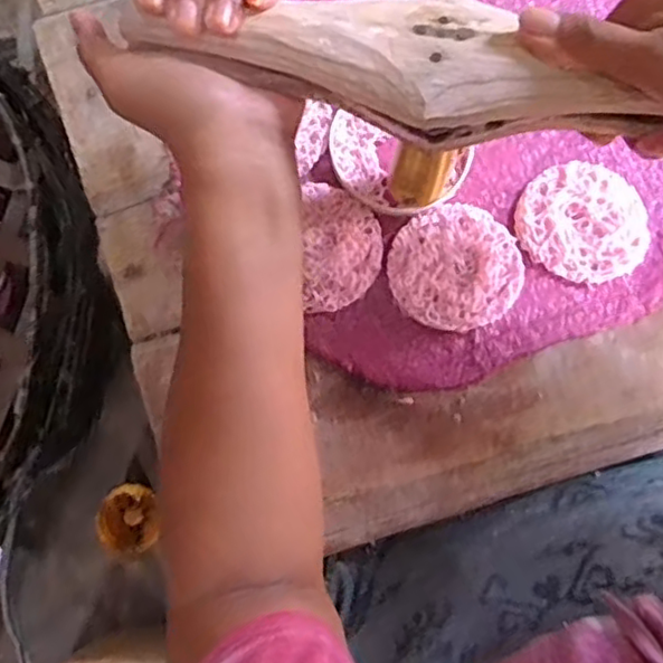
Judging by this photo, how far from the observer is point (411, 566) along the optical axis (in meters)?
0.460

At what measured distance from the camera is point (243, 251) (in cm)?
33.4

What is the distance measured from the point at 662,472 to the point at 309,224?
10.65 inches

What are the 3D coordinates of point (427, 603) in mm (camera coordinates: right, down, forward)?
(58, 164, 431)

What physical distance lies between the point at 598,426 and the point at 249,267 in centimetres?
23.4

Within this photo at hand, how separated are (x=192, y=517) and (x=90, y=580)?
468mm

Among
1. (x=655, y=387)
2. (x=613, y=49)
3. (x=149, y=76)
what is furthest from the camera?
(x=655, y=387)

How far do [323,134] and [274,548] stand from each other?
250 mm

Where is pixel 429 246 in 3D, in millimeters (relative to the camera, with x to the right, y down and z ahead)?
(60, -51, 429)

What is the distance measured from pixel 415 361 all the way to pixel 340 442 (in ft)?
0.214

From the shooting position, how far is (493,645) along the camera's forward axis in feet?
1.297

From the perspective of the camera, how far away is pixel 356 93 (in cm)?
32.1

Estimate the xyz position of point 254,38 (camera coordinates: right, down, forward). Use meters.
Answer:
(-0.035, -0.134, 0.323)

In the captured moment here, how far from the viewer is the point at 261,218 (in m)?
0.336

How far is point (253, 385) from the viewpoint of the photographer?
34.0 cm

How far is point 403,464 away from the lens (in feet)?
1.361

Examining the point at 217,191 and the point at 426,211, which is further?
the point at 426,211

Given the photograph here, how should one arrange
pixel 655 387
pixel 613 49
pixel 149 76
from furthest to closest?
pixel 655 387, pixel 149 76, pixel 613 49

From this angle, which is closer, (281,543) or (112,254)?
(281,543)

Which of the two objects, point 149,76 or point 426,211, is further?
point 426,211

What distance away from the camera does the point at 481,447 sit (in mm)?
418

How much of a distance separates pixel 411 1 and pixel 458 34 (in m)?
0.029

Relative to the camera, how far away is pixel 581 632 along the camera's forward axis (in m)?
0.327
